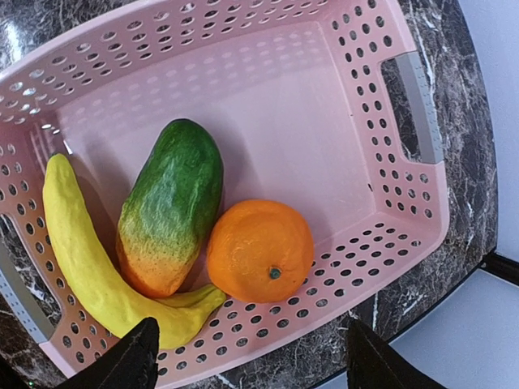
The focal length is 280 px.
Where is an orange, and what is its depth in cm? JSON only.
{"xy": [260, 250], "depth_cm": 16.0}
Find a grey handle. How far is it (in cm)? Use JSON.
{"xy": [408, 62], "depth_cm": 14.9}
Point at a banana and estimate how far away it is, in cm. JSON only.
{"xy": [109, 299], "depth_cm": 13.9}
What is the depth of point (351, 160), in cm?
23.5
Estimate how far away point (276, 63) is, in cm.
20.6
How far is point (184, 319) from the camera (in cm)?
17.1
